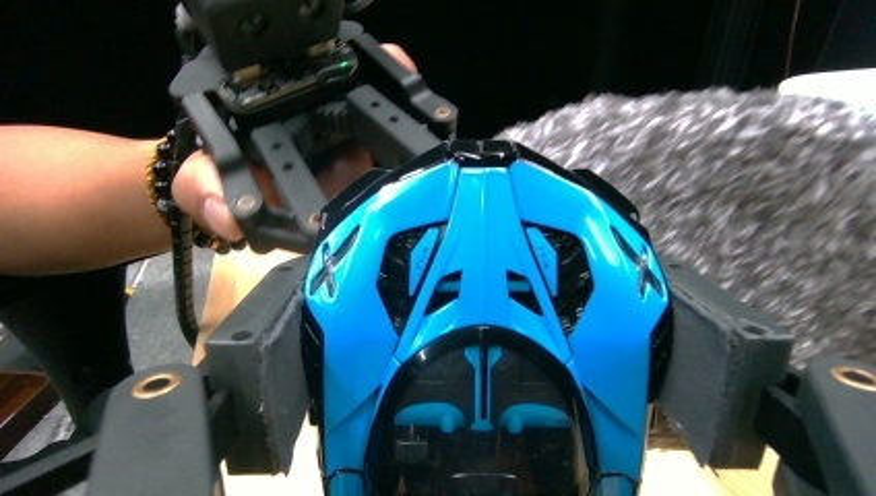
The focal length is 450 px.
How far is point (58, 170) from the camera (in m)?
0.253
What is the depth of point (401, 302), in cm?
7.3
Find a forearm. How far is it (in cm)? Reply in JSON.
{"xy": [81, 222], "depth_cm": 25.9}
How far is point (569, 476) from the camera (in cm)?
7.3
